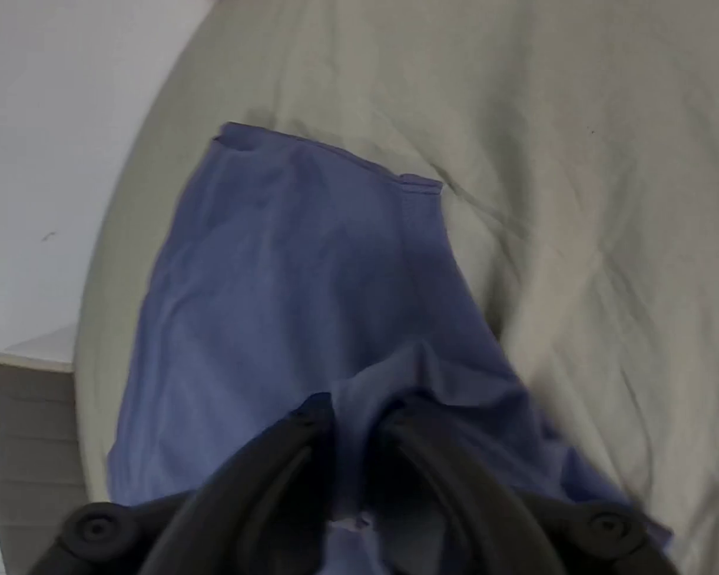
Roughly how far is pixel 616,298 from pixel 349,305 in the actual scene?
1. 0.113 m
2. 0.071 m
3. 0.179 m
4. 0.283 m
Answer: 1
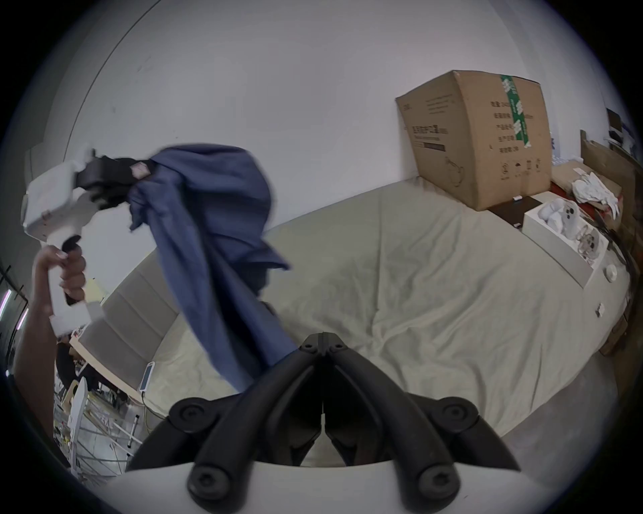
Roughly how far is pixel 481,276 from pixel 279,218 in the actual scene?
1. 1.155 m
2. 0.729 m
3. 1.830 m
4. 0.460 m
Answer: 1
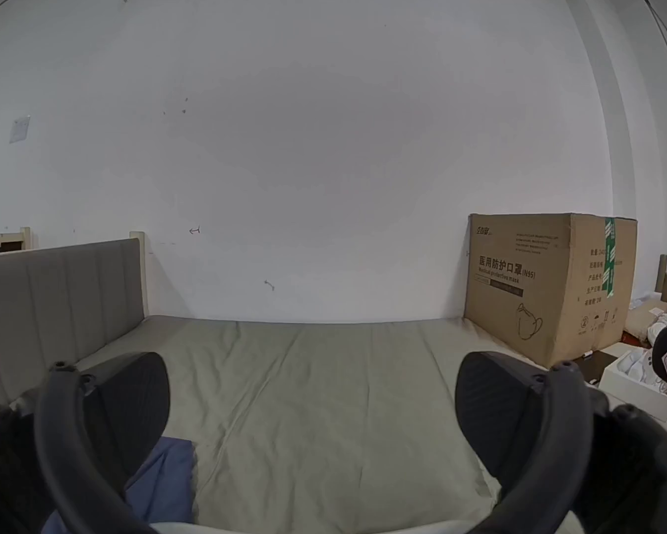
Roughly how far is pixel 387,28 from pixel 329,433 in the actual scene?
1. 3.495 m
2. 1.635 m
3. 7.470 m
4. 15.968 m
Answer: 2
